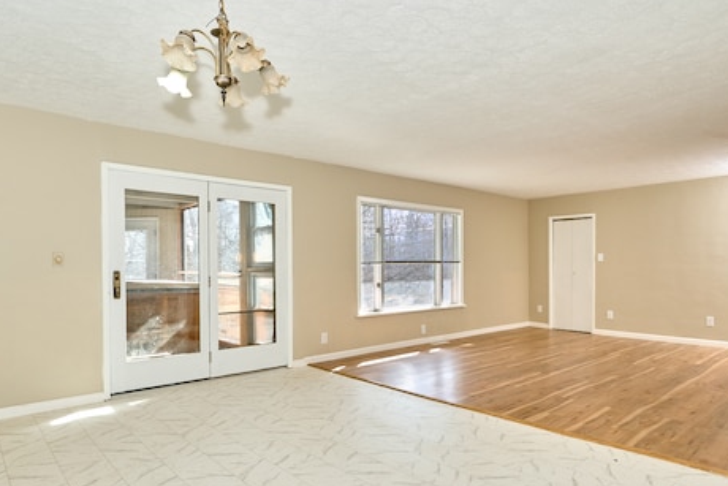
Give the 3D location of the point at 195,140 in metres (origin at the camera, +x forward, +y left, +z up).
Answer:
(4.84, 1.64, 1.00)

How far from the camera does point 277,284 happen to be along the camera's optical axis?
17.6ft

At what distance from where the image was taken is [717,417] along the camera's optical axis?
336cm

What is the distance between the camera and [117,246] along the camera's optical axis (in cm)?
435

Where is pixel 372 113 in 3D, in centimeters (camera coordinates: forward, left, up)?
(391, -8, 104)

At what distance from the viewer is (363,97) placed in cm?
356

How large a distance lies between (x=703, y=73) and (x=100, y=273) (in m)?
4.86

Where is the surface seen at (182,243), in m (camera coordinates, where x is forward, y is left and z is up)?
(4.73, 1.75, -0.01)

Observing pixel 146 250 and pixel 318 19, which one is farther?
pixel 146 250

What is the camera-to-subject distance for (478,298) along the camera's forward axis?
768cm

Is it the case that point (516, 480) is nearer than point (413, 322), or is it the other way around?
point (516, 480)

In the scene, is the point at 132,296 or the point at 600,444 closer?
the point at 600,444

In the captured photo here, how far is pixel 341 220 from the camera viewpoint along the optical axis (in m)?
5.94

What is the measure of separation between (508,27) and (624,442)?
2.66 meters

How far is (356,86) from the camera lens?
3.35 m

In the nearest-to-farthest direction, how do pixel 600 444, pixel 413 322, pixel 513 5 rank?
1. pixel 513 5
2. pixel 600 444
3. pixel 413 322

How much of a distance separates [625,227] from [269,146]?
18.5 ft

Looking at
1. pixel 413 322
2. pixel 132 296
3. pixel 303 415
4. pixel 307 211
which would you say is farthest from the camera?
pixel 413 322

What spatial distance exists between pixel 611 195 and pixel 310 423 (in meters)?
6.34

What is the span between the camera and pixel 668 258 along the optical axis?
6.77 metres

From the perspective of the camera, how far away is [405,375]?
4.89 metres

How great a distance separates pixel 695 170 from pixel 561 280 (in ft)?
9.45

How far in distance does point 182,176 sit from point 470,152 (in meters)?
2.98
